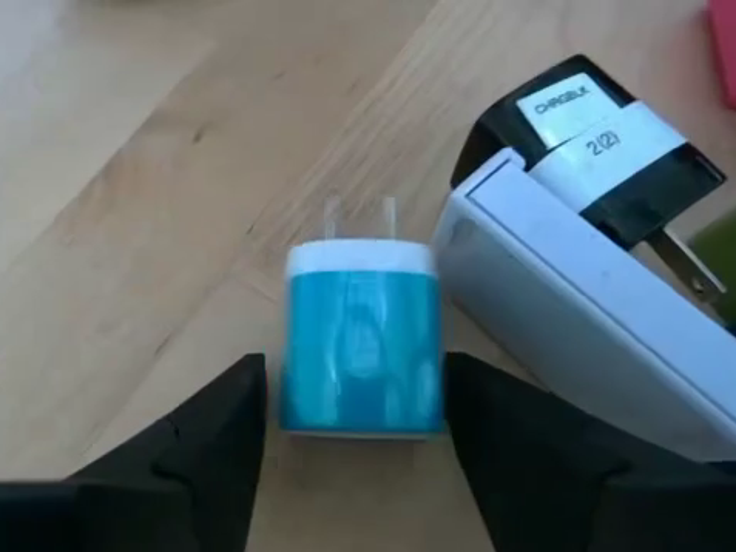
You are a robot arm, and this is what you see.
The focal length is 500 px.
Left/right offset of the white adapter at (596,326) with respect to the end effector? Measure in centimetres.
right 3.9 centimetres
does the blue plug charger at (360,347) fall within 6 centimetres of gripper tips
yes
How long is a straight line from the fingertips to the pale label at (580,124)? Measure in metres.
roughly 0.067 metres
